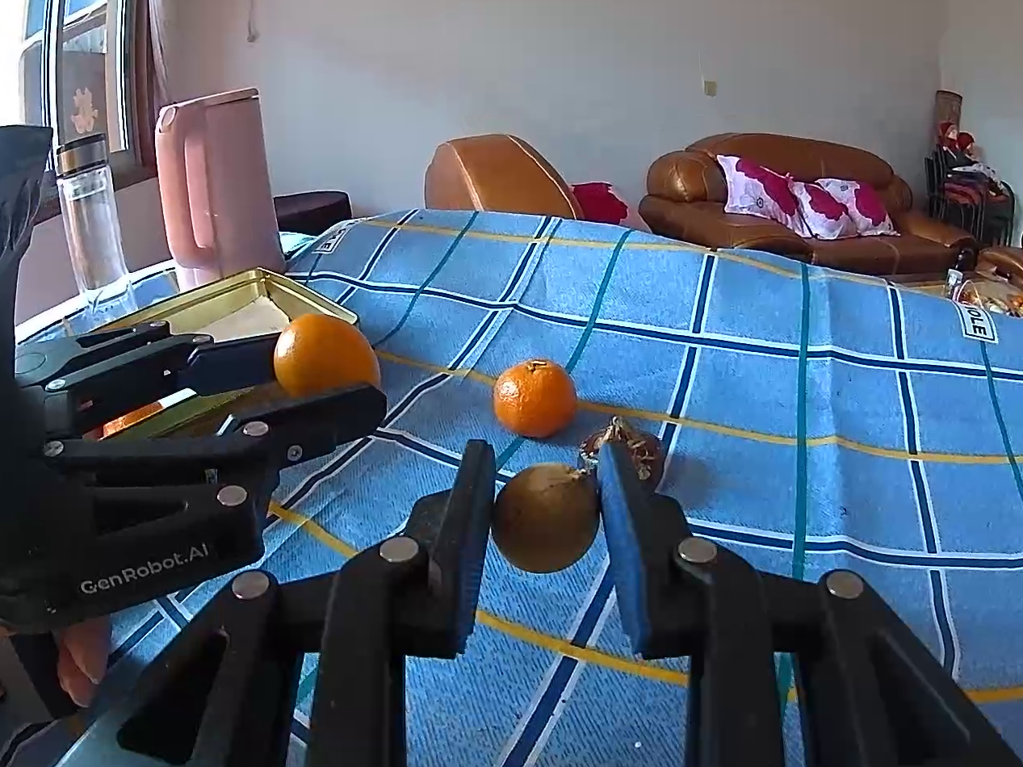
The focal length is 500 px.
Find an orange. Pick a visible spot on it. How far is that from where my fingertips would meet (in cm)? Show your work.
Where the fingertips would meet: pixel (546, 463), depth: about 12.9 cm
Orange: pixel (534, 396), depth: about 26.4 cm
Ahead = object depth - fingertip depth = 26.4 - 12.9 = 13.5 cm
Right of the fingertips: about -0.5 cm
Down from the fingertips: about 0.1 cm
Distance = sqrt(ahead^2 + right^2 + down^2) = sqrt(13.5^2 + (-0.5)^2 + 0.1^2) = 13.5 cm
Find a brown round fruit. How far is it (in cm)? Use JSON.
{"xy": [547, 512], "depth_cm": 10.8}
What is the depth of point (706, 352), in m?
0.328
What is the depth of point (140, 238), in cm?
160.7
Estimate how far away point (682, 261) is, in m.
0.370
